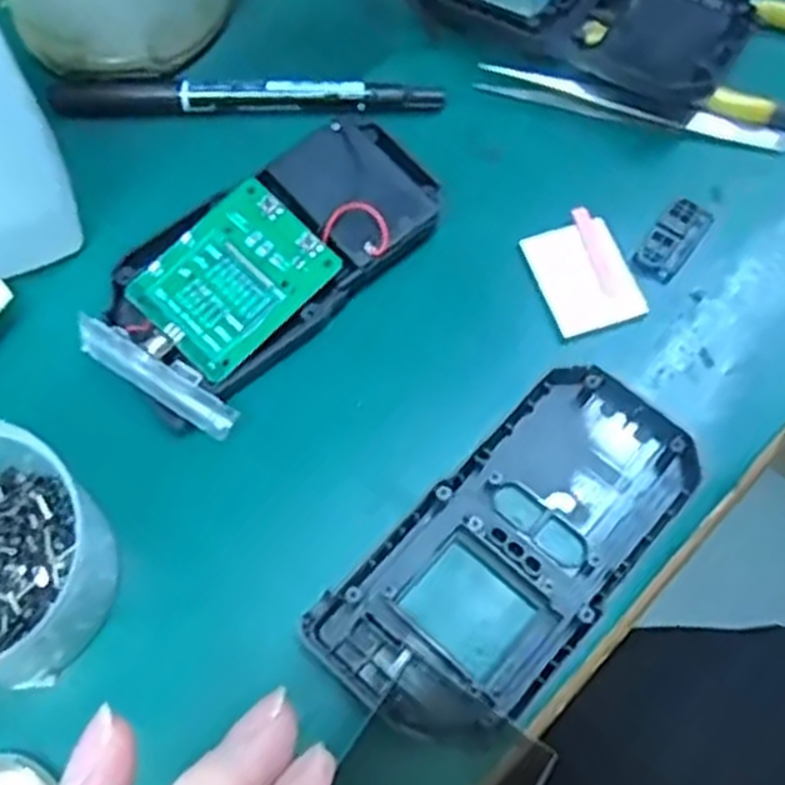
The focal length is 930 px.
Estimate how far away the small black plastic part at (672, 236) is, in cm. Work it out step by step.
Edges: (696, 204), (646, 275)
Actual size ≈ 2.9 cm
Size in pixels = sqrt((696 - 646)^2 + (275 - 204)^2) = 87 px
Depth = focal length * actual size / size in pixels = 930 * 2.9 / 87 = 31.0 cm
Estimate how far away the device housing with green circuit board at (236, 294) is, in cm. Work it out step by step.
Edges: (135, 386), (389, 134)
Actual size ≈ 11.5 cm
Size in pixels = sqrt((389 - 135)^2 + (386 - 134)^2) = 358 px
Depth = focal length * actual size / size in pixels = 930 * 11.5 / 358 = 29.9 cm
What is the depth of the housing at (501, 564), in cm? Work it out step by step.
Edges: (663, 415), (369, 709)
Actual size ≈ 11.8 cm
Size in pixels = sqrt((663 - 369)^2 + (709 - 415)^2) = 416 px
Depth = focal length * actual size / size in pixels = 930 * 11.8 / 416 = 26.4 cm
